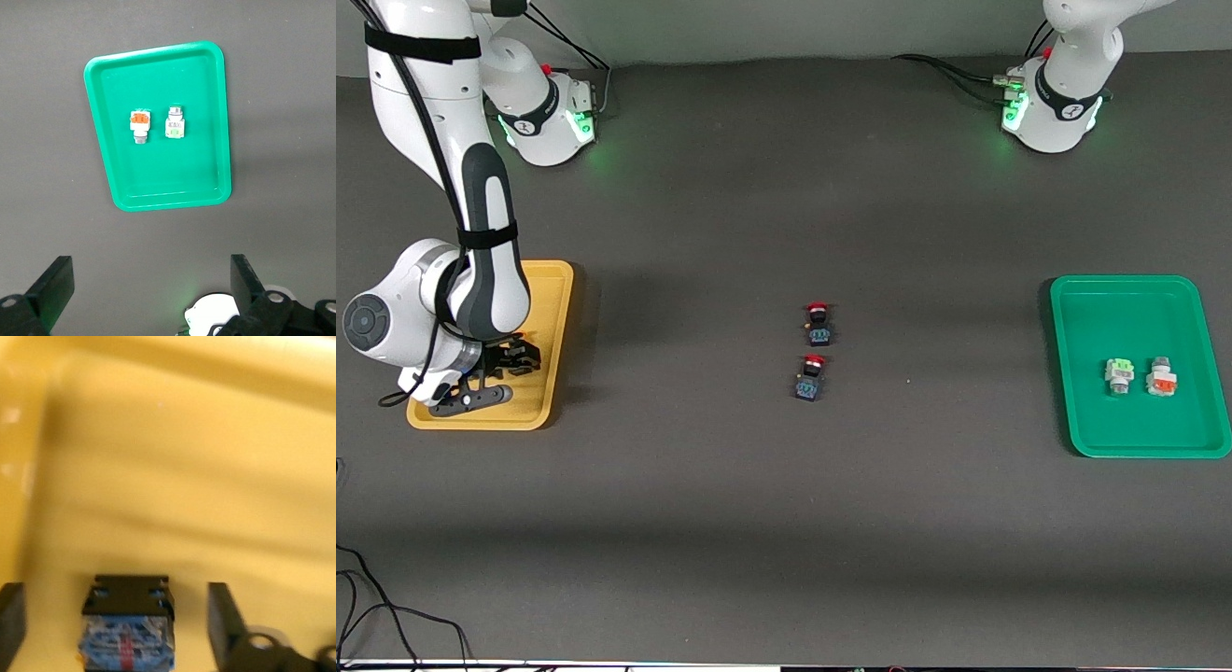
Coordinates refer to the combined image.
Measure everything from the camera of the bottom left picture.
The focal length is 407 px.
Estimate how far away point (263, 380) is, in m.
0.144
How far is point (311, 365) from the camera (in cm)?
12.8
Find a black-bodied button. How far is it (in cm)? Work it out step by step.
Position in the image: (129, 638)
Endpoints: (80, 642), (174, 642)
Size in pixels = 174 - 80 = 94 px
True size: about 3.4 cm
Distance from the camera = focal length * true size / size in pixels = 407 * 3.4 / 94 = 14.7 cm
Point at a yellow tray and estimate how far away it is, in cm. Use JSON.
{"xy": [6, 346], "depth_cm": 12.8}
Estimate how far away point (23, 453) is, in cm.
15.5
